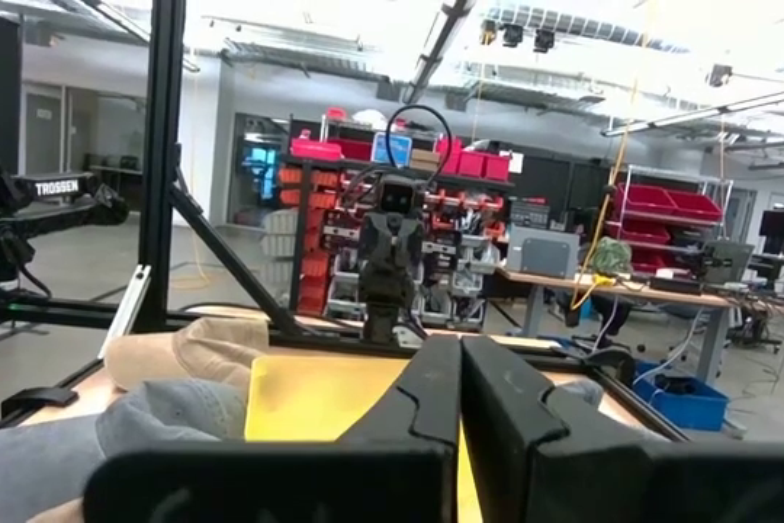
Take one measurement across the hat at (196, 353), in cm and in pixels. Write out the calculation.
Actual size ≈ 18.0 cm
Edge pixels: (106, 352), (260, 354)
Apparent size = √((260 - 106)² + (354 - 352)²) = 154 px
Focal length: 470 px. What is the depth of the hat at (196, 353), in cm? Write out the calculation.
Depth = focal length · actual size / apparent size = 470 · 18.0 / 154 = 54.9 cm
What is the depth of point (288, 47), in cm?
415.8
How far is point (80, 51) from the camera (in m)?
4.190
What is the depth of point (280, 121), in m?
4.555
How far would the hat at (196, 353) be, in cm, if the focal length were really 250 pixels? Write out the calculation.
Depth = focal length · actual size / apparent size = 250 · 18.0 / 154 = 29.2 cm
